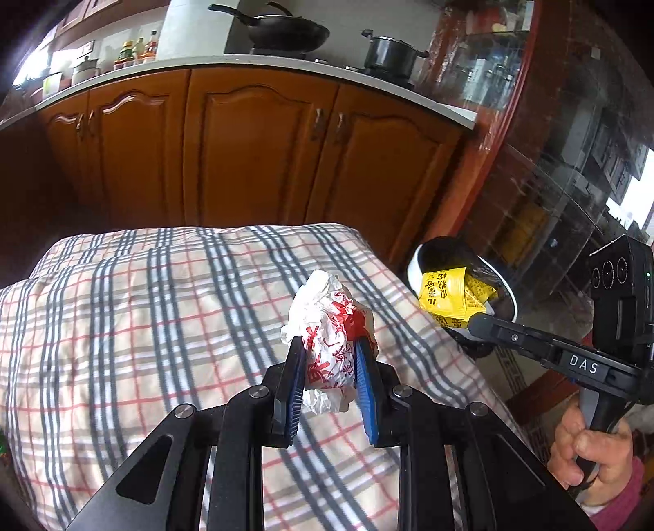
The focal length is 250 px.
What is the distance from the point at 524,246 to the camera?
3.344 ft

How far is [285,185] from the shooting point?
33.44 inches

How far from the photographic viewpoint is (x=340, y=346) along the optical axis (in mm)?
114

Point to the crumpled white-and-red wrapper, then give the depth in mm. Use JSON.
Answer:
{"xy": [331, 326], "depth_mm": 119}

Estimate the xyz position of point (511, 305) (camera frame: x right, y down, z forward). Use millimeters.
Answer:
(323, 47, 371)

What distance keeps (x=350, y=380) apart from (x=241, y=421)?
0.060 meters

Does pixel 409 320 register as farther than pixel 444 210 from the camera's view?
No

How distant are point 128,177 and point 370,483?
1.132 m

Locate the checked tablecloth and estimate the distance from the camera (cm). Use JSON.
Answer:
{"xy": [143, 326], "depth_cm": 21.5}

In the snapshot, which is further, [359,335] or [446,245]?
[446,245]

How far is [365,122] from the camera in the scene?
71.3cm

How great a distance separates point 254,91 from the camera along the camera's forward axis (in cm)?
60.7

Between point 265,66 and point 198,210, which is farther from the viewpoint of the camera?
point 198,210

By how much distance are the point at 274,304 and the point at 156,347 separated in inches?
5.53

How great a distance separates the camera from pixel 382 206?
3.095 ft

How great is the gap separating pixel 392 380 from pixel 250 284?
246 mm

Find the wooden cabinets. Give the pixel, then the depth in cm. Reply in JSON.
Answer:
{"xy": [254, 155], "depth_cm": 75.8}

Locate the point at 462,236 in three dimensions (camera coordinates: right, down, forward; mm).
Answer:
(497, -160, 860)

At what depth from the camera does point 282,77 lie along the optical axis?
23.11 inches

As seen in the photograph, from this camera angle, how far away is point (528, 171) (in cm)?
64.1
